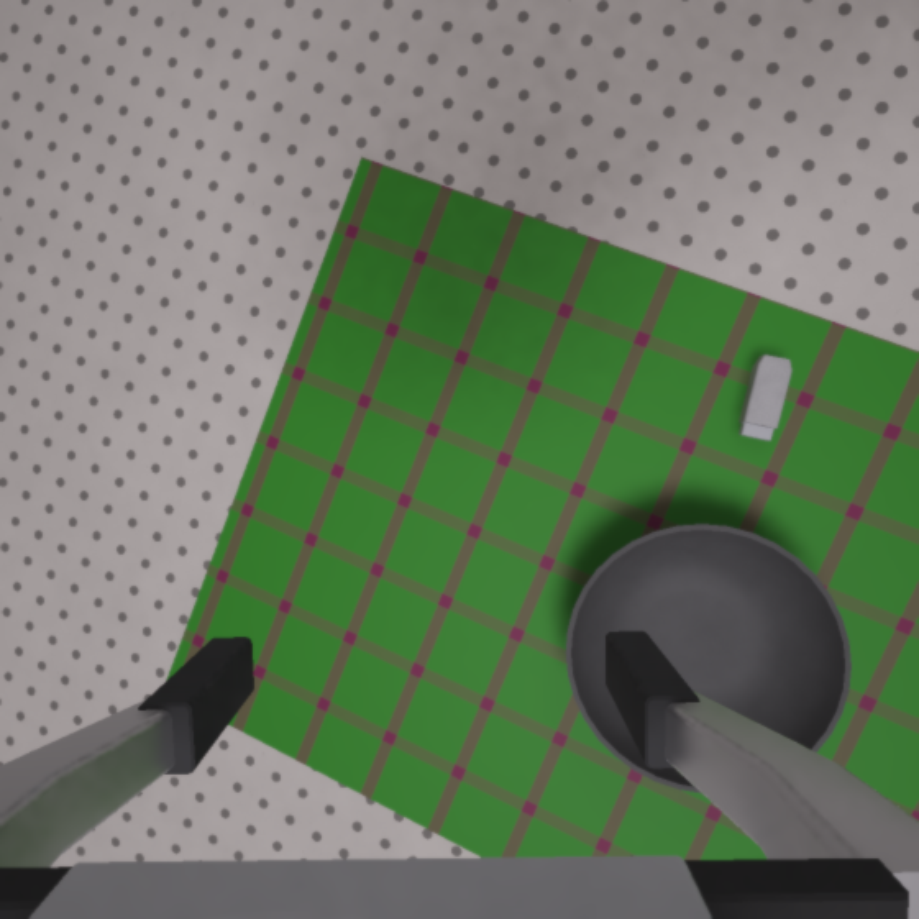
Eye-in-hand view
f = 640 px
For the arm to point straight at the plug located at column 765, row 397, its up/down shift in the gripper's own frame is 6.6 cm up.
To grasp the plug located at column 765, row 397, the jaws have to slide right.
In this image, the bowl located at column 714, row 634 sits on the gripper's right.
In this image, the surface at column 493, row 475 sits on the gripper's right.
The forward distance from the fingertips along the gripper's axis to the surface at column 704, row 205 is 24.6 cm.
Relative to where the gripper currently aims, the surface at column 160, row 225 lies 20.5 cm left and 18.7 cm up.
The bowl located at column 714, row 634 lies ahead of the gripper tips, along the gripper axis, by 22.4 cm.
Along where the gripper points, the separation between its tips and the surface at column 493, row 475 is 25.6 cm.
